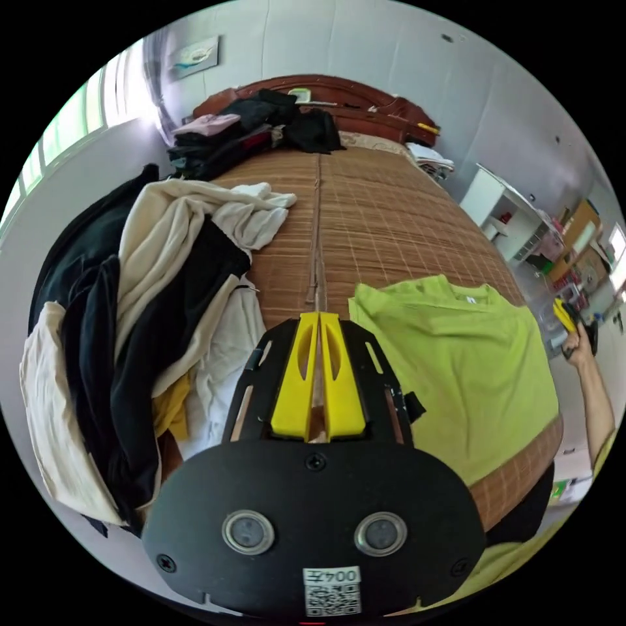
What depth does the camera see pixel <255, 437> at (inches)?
Roughly 2.2 inches.

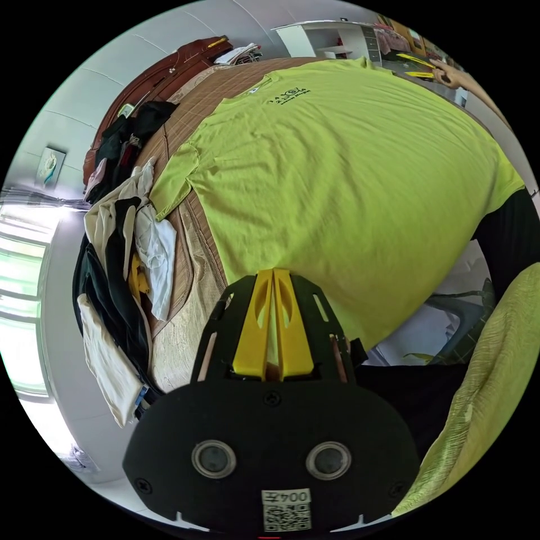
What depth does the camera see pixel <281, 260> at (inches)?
Roughly 6.7 inches.

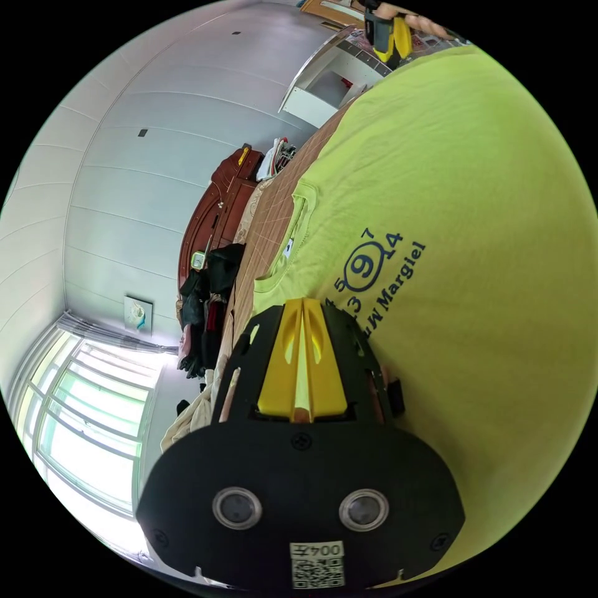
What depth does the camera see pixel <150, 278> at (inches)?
Roughly 61.0 inches.

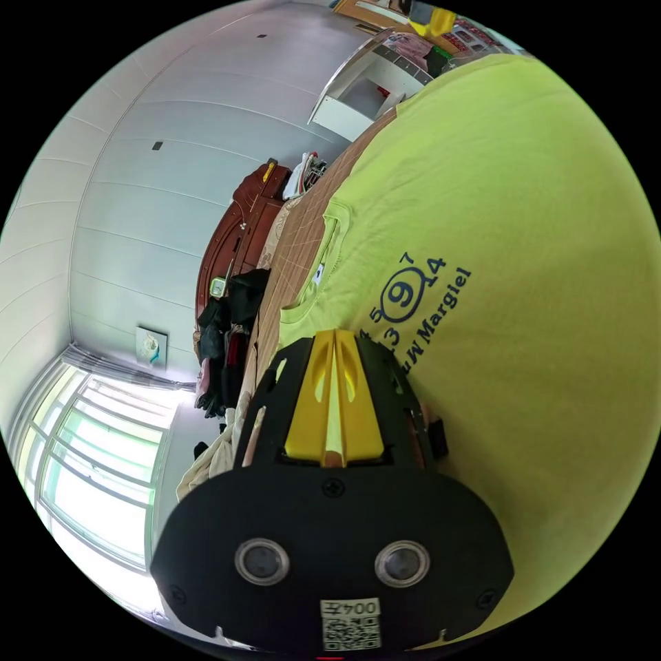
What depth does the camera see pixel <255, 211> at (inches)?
Roughly 50.8 inches.

